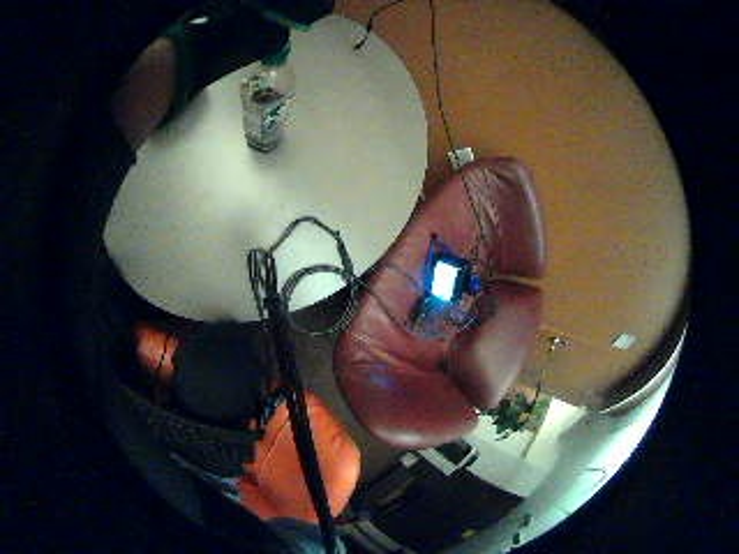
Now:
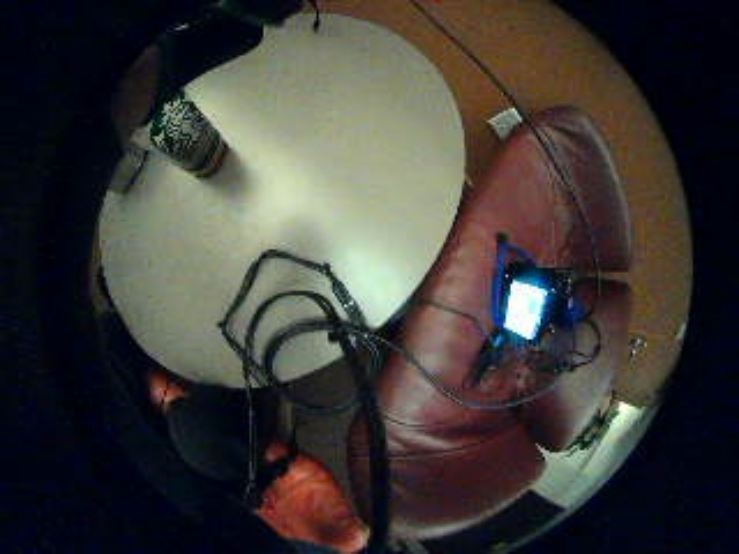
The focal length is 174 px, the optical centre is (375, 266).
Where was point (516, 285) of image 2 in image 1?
[439, 263]
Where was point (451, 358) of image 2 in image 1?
[400, 303]
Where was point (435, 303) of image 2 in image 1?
[391, 267]
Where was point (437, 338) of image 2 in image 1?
[392, 288]
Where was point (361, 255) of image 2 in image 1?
[356, 230]
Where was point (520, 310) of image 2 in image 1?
[441, 280]
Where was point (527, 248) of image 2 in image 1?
[451, 244]
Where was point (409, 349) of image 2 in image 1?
[376, 292]
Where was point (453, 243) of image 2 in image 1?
[406, 233]
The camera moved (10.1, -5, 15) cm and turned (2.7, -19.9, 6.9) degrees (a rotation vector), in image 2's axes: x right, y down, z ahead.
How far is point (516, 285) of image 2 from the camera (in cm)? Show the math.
Same point in image 1: (439, 263)
Lens distortion: too large to triangulate
Depth by eye ≈ 24.9 cm
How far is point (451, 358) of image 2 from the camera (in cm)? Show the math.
Same point in image 1: (400, 303)
Lens distortion: too large to triangulate
Depth by eye ≈ 25.2 cm
